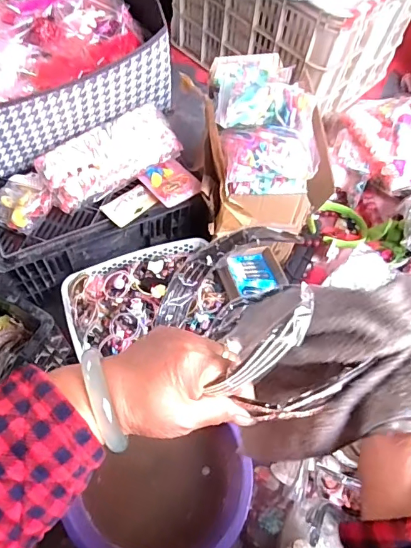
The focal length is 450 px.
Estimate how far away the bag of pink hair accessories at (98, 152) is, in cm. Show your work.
Edge pixels: (48, 188), (168, 125)
True size: about 22.9 cm
Size in pixels = sqrt((168 - 48)^2 + (188 - 125)^2) = 136 px
Depth = focal length * true size / size in pixels = 450 * 22.9 / 136 = 75.8 cm
